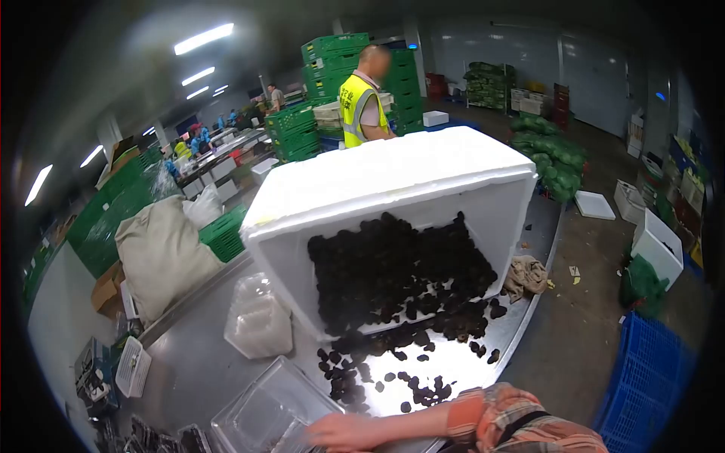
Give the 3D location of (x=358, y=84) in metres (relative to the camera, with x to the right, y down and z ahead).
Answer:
(-0.050, -0.854, 1.163)

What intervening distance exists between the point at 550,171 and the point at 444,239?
2.110 meters

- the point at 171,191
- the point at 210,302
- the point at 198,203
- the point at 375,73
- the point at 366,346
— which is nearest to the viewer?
the point at 366,346

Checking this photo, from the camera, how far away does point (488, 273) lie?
2.047 ft

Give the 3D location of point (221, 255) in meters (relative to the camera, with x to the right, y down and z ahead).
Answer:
(-1.296, 0.219, 1.757)

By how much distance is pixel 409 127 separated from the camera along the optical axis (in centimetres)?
297.1

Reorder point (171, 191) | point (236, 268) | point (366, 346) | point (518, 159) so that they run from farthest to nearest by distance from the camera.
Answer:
point (171, 191) > point (236, 268) > point (366, 346) > point (518, 159)

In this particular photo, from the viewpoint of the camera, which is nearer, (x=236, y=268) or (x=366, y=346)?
(x=366, y=346)

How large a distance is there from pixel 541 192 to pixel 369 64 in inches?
82.59

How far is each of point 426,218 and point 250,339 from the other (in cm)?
67.3

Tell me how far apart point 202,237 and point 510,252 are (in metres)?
2.309

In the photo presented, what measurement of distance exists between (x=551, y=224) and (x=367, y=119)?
112.7 centimetres

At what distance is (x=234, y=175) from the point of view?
346.5 cm

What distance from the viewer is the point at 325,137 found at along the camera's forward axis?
1783mm

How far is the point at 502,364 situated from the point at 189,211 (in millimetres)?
2758

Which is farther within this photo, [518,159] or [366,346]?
[366,346]

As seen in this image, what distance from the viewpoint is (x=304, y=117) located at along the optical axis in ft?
6.011

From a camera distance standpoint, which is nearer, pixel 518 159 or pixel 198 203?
pixel 518 159

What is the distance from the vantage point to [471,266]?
67.4 cm

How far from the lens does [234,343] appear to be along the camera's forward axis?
53.3cm

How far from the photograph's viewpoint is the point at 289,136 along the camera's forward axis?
180.8 cm

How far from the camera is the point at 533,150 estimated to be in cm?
214.2

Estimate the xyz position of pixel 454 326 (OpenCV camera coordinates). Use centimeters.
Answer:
(24.8, 27.2, 58.9)
